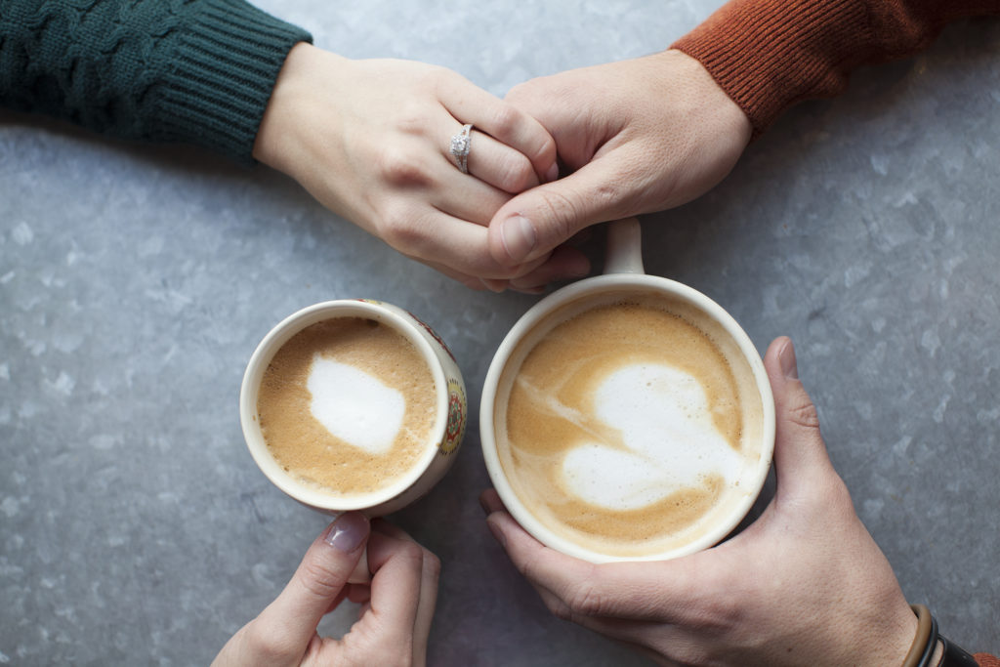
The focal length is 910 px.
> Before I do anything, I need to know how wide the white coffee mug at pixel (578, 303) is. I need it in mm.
The width of the white coffee mug at pixel (578, 303) is 119 mm.
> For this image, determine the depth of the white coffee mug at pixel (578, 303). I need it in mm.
The distance from the camera to the white coffee mug at pixel (578, 303) is 398 mm.
